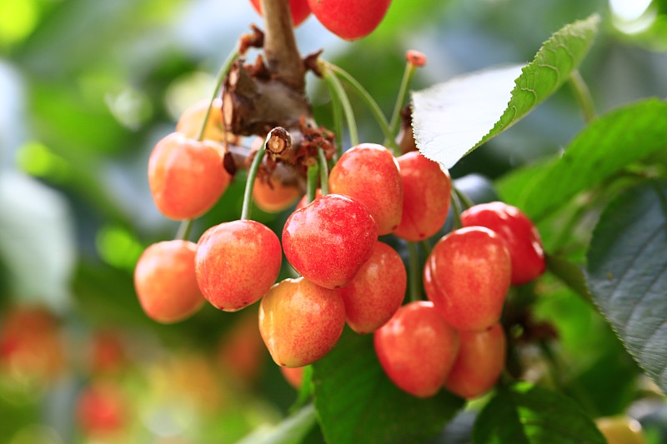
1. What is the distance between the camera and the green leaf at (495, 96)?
Its depth is about 247 mm.
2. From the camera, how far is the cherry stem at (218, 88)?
I'd say 269 mm.
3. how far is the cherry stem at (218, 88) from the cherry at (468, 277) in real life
The distance is about 80 mm.
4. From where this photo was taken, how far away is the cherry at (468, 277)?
247 mm from the camera.
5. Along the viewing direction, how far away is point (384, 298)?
The camera is 238 mm from point (384, 298).
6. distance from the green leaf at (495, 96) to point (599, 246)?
About 55 mm.
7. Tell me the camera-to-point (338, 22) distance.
About 246 mm from the camera.
